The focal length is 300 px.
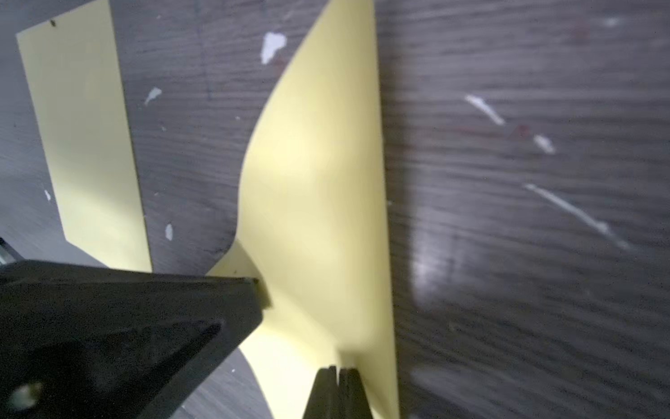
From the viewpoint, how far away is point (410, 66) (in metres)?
0.072

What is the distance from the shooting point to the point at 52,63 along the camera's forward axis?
198mm

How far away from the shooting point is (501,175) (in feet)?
0.217

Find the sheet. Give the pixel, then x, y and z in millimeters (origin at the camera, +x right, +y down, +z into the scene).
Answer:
(81, 126), at (-156, -48, 192)

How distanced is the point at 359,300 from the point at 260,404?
0.093 m

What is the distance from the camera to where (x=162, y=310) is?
90 millimetres

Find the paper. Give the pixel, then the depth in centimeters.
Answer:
(325,172), 8.5 centimeters

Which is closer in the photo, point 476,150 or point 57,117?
point 476,150

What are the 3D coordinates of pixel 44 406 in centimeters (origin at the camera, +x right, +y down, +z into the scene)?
(-7.0, 4.5, 7.6)

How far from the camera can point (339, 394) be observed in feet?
0.276

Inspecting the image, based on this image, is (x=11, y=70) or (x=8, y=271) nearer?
(x=8, y=271)

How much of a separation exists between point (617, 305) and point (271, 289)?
0.097 m

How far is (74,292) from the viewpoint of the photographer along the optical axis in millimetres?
79

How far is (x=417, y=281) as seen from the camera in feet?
0.274

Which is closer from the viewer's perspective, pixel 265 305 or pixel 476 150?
pixel 476 150

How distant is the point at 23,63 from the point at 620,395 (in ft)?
1.177

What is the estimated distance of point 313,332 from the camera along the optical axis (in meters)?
0.104

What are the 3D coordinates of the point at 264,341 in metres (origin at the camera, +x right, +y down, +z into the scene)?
(-0.029, 0.050, 0.125)

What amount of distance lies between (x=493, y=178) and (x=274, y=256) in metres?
0.073
